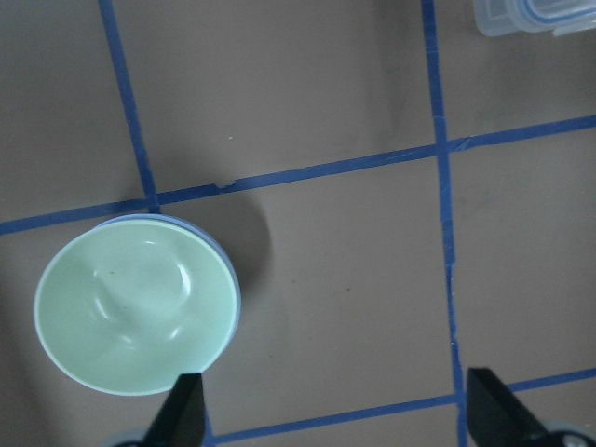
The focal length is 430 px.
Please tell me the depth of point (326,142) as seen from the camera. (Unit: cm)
35.6
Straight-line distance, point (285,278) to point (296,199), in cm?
7.2
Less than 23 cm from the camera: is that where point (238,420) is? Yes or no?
no
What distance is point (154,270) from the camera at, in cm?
36.2
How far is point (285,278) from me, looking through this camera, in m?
0.383
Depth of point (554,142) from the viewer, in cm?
36.3
